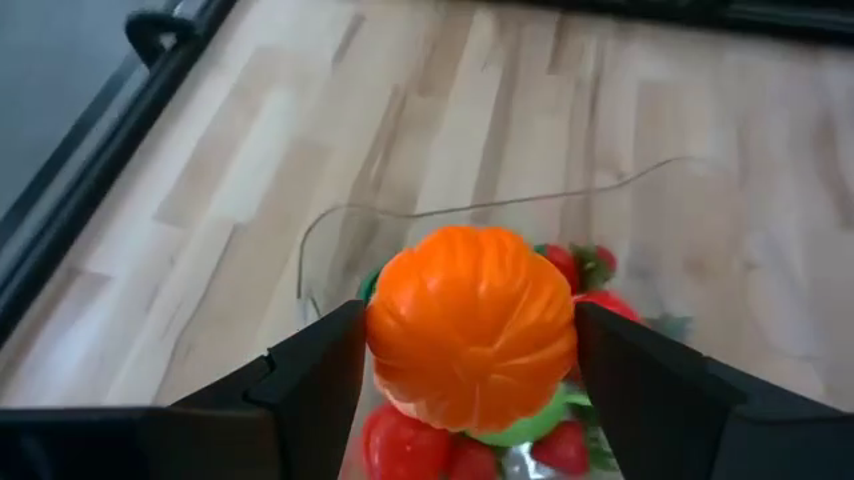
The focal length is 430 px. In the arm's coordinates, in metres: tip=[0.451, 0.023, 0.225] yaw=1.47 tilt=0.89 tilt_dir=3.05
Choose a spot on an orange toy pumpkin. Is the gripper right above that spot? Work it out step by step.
Orange toy pumpkin: at (470, 343)
Going straight down, the gripper lands at: (470, 319)
Offset right in the image ≈ -0.001 m
Offset up in the image ≈ -0.009 m
Image right, in the arm's axes = (cos(yaw), sin(yaw)) = (cos(1.47), sin(1.47)) = (0.101, 0.995)
Image up, in the arm's axes = (-sin(yaw), cos(yaw)) = (-0.995, 0.101)
Move = offset right * image right + offset up * image up = -0.001 * (0.101, 0.995) + (-0.009) * (-0.995, 0.101) = (0.009, -0.002) m
Target = tip + move = (0.451, 0.023) + (0.009, -0.002) = (0.460, 0.021) m
Length of the move = sqrt(0.009^2 + (-0.002)^2) = 0.009 m
Lined up (within 0.02 m)? 0.009 < 0.02, so yes
